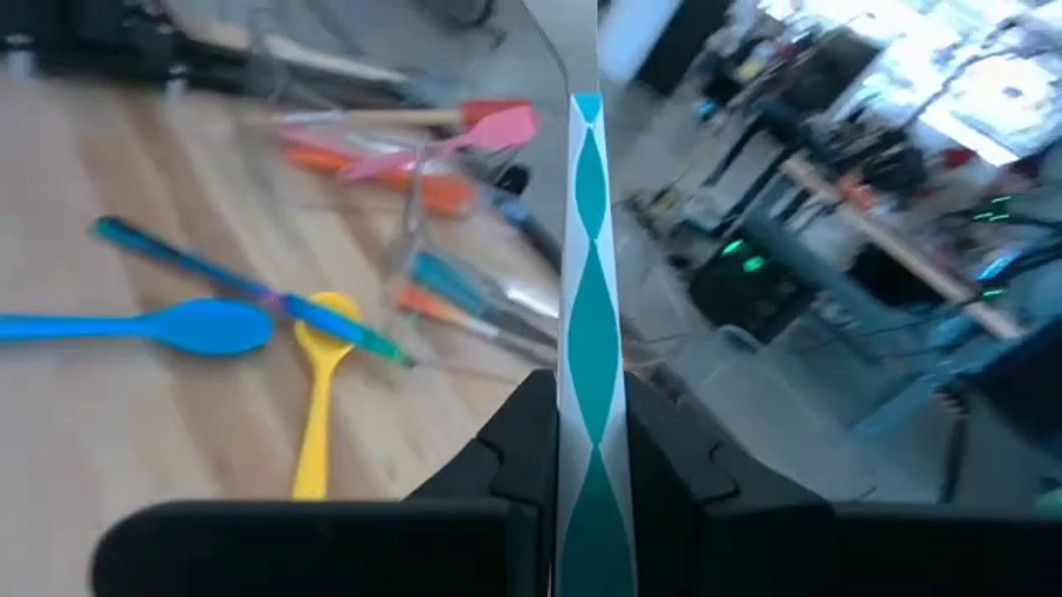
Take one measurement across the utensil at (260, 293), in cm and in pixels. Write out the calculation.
Physical span ≈ 22.6 cm
Edges: (97, 222), (413, 360)
Span in the image = √((413 - 97)² + (360 - 222)²) = 345 px
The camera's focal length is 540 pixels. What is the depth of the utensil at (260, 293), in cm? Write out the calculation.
Depth = focal length × physical span / span in the image = 540 × 22.6 / 345 = 35.4 cm
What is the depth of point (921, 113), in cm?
349.5
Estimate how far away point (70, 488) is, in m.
0.247
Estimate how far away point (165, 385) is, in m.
0.303
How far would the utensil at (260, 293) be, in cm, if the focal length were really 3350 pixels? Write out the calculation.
Depth = focal length × physical span / span in the image = 3350 × 22.6 / 345 = 219.4 cm
